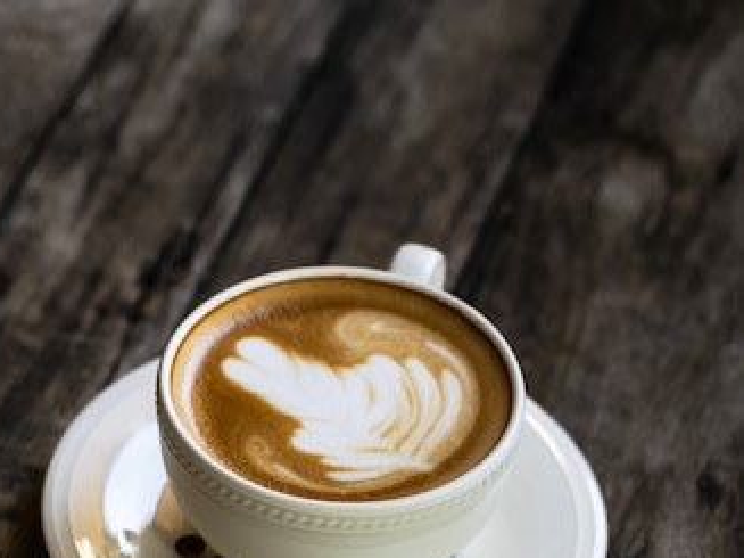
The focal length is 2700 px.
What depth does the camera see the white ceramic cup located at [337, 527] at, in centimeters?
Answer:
69.4
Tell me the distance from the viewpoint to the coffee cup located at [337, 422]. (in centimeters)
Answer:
72.2
